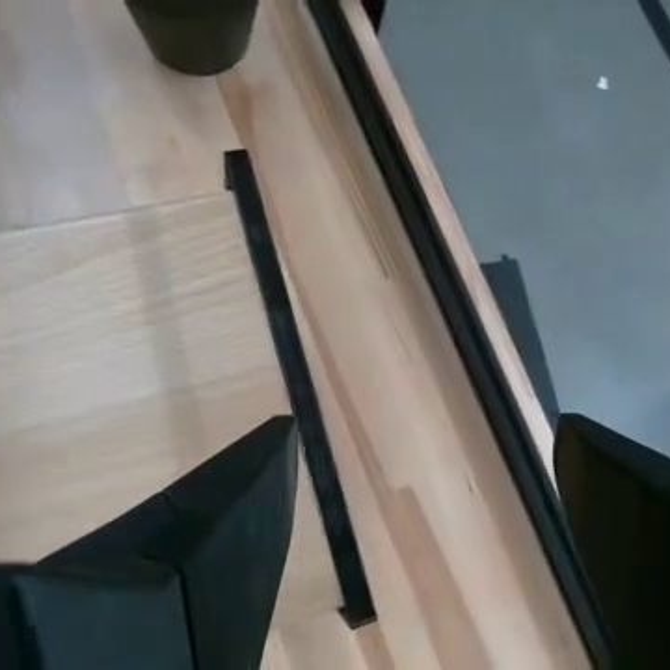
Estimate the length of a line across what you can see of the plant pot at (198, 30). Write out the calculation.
Physical span: about 7.4 cm
Edge pixels: (144, 38), (248, 38)
Span in the image = 248 - 144 = 104 px
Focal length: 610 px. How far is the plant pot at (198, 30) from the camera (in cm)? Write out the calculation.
Depth = focal length * physical span / span in the image = 610 * 7.4 / 104 = 43.4 cm
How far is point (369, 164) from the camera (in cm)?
47.6
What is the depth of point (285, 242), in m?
0.447
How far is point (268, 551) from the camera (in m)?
0.084
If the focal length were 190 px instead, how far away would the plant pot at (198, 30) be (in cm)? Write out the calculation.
Depth = focal length * physical span / span in the image = 190 * 7.4 / 104 = 13.5 cm
